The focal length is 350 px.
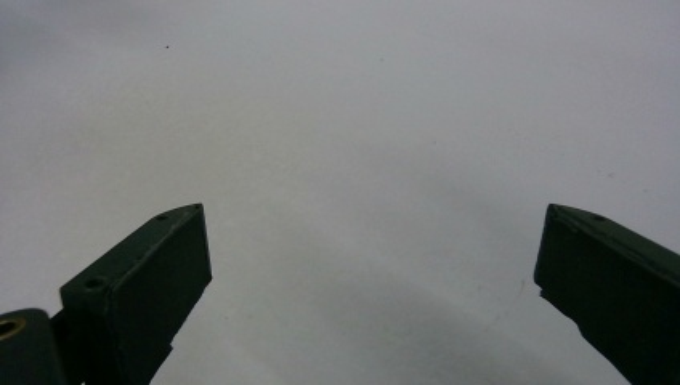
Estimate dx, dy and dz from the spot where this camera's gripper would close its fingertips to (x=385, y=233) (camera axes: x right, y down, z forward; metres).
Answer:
(0.012, 0.009, 0.040)

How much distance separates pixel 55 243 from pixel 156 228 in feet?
0.389

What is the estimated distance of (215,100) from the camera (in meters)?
0.215

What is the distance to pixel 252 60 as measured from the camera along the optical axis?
0.788 ft

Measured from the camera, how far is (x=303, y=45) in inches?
9.81

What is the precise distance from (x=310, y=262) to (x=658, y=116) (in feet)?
0.679

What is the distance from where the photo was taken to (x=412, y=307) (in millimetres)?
132

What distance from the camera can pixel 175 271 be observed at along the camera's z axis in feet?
0.248

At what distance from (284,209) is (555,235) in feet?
0.362

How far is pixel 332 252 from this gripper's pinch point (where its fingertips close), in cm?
4.1

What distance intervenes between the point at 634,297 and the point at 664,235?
11.5cm

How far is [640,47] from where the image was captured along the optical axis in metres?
0.233

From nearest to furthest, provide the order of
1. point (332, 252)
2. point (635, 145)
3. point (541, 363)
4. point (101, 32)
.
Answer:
point (541, 363) → point (332, 252) → point (635, 145) → point (101, 32)

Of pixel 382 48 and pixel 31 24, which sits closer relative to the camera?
pixel 382 48

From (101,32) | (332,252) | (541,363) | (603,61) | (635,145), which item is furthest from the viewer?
(101,32)

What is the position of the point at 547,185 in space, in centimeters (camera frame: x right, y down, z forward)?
(10.0, -0.4, 16.5)

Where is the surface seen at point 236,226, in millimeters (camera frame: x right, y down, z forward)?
(-46, 15, 157)

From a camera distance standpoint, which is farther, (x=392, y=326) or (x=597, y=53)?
(x=597, y=53)

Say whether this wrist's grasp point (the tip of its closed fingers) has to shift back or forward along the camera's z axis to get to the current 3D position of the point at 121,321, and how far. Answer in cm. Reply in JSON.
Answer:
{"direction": "back", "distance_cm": 5.4}

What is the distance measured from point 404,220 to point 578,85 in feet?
0.491

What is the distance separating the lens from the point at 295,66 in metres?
0.233

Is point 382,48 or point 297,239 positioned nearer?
point 297,239

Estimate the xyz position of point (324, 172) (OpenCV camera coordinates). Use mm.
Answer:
(-7, -11, 176)

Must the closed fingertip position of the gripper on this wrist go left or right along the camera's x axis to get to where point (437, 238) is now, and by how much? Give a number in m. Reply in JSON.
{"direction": "right", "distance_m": 0.033}

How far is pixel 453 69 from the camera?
8.84 inches

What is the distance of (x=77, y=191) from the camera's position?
0.570 ft

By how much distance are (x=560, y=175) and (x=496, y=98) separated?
2.43 inches
